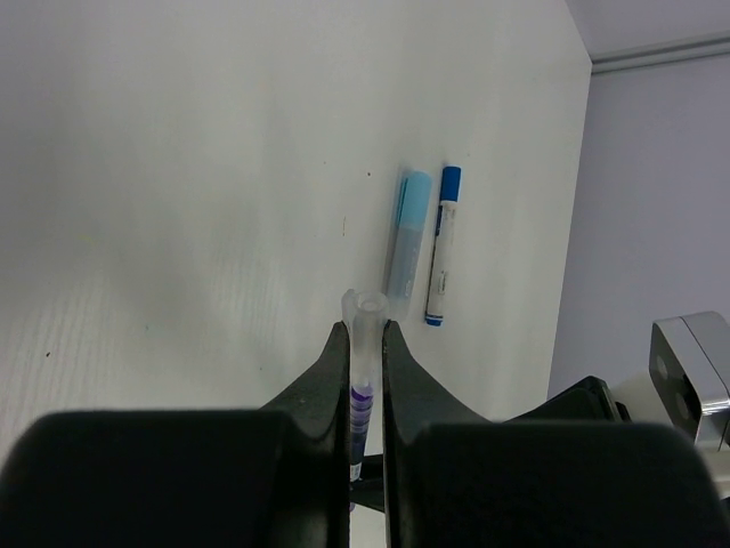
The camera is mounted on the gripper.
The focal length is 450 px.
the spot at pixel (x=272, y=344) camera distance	267 millimetres
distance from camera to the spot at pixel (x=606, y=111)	810 millimetres
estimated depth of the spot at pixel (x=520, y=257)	589 millimetres
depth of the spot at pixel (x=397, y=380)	94 millimetres
